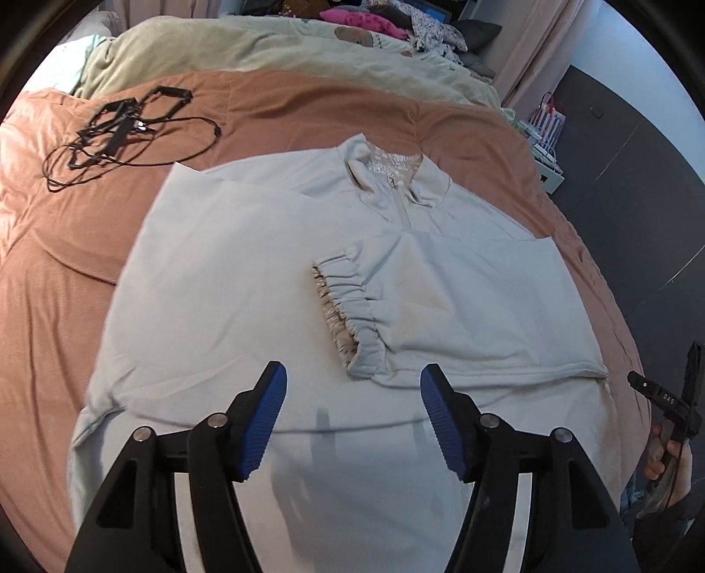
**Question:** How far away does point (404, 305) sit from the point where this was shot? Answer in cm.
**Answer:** 23.8 centimeters.

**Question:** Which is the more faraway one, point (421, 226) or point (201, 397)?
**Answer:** Point (421, 226).

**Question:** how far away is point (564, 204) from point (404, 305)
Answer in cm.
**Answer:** 173.0 centimeters.

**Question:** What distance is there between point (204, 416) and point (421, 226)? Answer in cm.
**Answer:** 32.6 centimeters.

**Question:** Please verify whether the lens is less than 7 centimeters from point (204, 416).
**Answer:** Nope.

